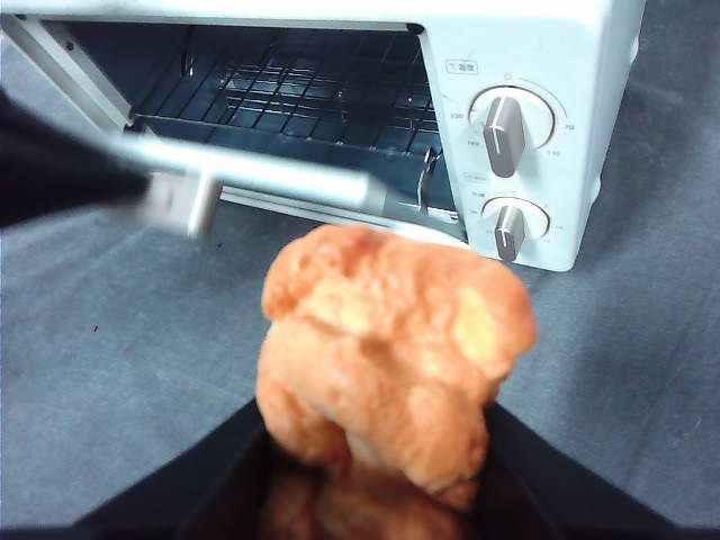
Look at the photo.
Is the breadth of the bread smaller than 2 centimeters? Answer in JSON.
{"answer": false}
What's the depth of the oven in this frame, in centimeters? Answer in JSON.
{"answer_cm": 18.3}
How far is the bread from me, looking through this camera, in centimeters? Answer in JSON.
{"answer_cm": 9.3}
